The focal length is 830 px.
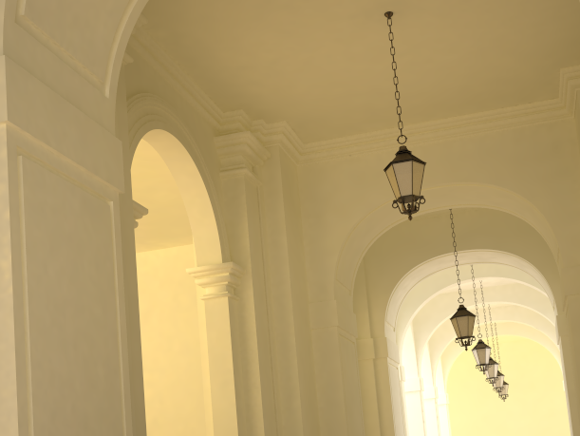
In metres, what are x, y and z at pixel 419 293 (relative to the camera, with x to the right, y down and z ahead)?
(3.56, 2.07, 22.80)

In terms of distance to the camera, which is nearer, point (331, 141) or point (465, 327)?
point (331, 141)

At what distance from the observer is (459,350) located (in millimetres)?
33301

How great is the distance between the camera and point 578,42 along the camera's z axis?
11.3 meters

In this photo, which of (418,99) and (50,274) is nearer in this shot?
(50,274)

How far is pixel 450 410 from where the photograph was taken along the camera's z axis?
125 ft

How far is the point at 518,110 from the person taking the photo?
43.0 feet

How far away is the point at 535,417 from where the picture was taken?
3675 cm

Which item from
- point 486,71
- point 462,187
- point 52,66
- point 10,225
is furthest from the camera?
point 462,187

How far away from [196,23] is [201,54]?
733 mm

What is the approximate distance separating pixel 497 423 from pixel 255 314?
2847cm

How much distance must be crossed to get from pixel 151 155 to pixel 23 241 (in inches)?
355

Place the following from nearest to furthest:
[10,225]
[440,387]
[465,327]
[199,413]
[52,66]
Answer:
[10,225]
[52,66]
[465,327]
[199,413]
[440,387]

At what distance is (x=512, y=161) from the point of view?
13091 millimetres

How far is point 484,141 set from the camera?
13.3 meters

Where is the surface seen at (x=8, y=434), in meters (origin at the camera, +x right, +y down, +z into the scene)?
(-1.65, 1.26, 4.84)

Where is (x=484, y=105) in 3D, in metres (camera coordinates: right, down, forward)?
(2.99, -1.70, 13.03)

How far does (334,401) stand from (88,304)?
25.1ft

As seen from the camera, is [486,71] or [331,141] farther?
[331,141]

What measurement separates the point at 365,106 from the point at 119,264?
7074mm

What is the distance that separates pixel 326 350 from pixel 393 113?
12.5 ft

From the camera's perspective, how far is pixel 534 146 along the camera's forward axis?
13045 mm

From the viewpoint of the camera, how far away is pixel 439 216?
1782 centimetres
